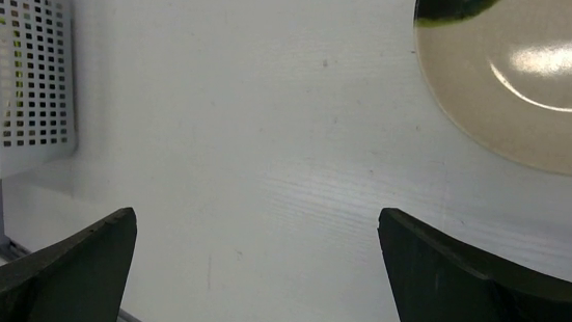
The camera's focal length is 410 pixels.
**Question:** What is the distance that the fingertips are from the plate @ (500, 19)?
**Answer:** About 6.5 inches

